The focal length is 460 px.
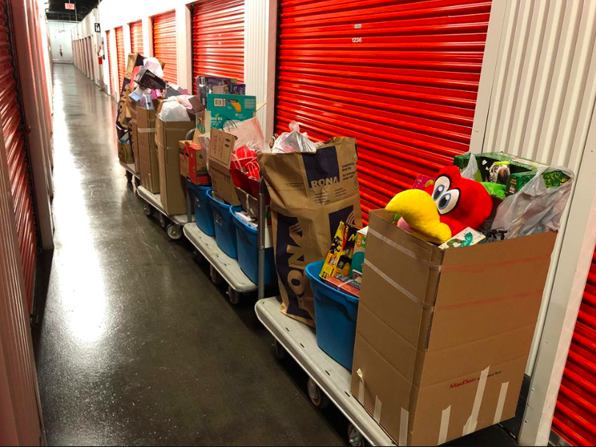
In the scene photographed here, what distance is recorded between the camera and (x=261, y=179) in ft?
7.84

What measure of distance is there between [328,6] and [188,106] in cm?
143

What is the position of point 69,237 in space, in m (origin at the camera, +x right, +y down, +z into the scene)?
(-2.06, 0.13, 4.11)

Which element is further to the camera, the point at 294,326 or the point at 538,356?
the point at 294,326

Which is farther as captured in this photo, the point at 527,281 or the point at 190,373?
the point at 190,373

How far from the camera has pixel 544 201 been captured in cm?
145

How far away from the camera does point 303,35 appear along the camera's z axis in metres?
4.01

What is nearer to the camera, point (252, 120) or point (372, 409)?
point (372, 409)

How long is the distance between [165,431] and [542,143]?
1883mm

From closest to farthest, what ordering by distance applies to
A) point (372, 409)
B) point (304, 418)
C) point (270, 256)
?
point (372, 409) < point (304, 418) < point (270, 256)

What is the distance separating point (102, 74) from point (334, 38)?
18.7m

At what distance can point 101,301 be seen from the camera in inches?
119

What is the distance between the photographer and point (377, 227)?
1542mm

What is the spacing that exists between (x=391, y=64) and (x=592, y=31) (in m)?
1.45

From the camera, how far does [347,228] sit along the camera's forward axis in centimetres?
213

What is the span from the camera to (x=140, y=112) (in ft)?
14.3

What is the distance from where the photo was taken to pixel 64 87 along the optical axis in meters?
19.1

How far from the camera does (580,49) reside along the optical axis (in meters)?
1.75

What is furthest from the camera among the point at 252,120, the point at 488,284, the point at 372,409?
the point at 252,120

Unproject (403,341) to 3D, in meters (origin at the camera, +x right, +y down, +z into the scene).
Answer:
(0.34, 0.38, 1.48)

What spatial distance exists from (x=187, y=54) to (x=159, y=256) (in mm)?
4198

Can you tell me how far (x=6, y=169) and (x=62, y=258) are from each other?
2381 mm

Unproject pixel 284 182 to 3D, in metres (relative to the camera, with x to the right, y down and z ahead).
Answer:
(-0.07, -0.19, 2.16)
